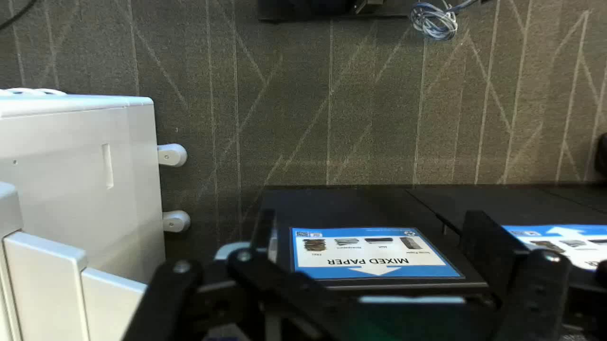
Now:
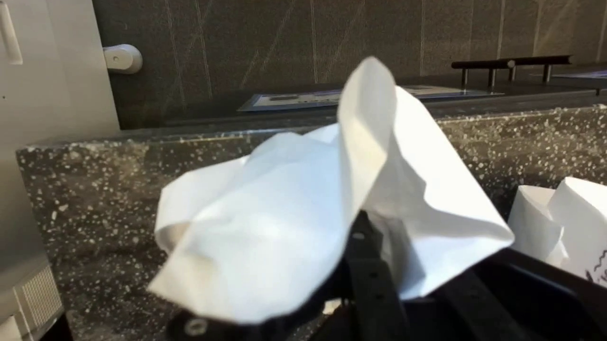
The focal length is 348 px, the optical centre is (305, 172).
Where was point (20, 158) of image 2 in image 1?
out of view
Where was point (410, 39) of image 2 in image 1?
[406, 153]
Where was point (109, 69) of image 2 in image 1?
[160, 164]
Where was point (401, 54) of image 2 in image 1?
[398, 165]
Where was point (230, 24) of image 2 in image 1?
[261, 133]
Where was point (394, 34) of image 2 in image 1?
[393, 149]
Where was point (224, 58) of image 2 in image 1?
[254, 159]
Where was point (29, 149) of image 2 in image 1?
out of view
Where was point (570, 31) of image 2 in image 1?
[534, 156]
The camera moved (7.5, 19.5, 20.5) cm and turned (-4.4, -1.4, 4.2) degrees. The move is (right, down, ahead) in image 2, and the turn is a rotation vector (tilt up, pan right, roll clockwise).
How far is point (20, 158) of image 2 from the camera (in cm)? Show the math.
In image 1: out of view, so can't triangulate
Depth by eye: about 17.5 cm
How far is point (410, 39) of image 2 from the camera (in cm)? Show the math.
In image 1: (406, 153)
Lens distortion: small
Corrected for the turn = (406, 153) rotated by (4.4, 1.4, -4.2) degrees = (413, 118)
Parallax in y = 118 - 39 = 79 px
Pixels from centre = 118 - 172 = -54 px
Depth = (focal length * move down - pixels from centre * move ahead) / parallax = (348 * 19.5 - (-54) * 20.5) / 79 = (6786 - (-1107)) / 79 = 7893 / 79 = 99.9 cm
